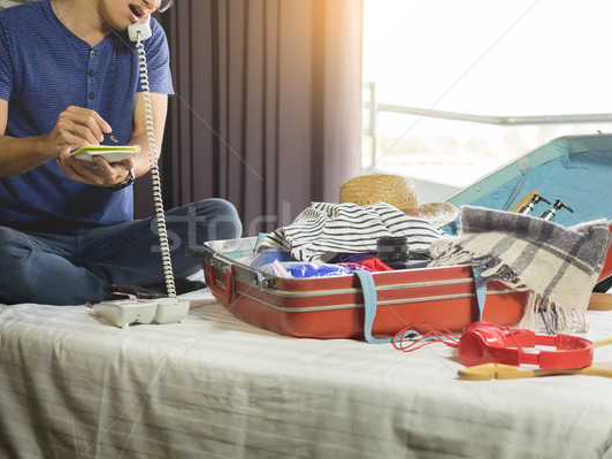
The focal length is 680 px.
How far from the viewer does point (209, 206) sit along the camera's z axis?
5.04 feet

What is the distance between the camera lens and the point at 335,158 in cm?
260

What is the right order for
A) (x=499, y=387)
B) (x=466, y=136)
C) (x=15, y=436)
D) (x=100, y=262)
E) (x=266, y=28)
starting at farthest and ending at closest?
(x=466, y=136)
(x=266, y=28)
(x=100, y=262)
(x=15, y=436)
(x=499, y=387)

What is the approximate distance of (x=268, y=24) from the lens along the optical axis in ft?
8.67

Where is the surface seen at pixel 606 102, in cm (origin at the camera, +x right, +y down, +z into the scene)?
(226, -95, 510)

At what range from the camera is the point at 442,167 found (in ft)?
20.0

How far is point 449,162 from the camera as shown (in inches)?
245

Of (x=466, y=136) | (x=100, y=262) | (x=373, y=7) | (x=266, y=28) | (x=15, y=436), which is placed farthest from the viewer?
(x=466, y=136)

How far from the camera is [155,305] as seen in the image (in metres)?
1.06

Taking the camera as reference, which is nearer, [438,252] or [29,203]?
[438,252]

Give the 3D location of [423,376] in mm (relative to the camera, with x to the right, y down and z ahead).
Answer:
(132, 165, 760)

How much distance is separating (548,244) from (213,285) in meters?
0.56

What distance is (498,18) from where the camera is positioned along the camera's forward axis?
179 inches

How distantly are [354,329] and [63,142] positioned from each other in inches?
23.5

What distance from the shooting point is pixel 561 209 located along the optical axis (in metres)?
1.64

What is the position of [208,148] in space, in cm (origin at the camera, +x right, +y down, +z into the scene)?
(-42, -35, 293)

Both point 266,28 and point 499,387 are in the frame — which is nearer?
point 499,387

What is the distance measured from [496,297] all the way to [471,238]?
0.10m

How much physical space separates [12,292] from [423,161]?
16.9 ft

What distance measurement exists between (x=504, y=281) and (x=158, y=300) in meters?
0.53

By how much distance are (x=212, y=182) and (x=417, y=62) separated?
8.36 ft

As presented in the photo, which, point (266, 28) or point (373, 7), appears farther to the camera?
point (373, 7)

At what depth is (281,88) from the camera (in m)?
2.65
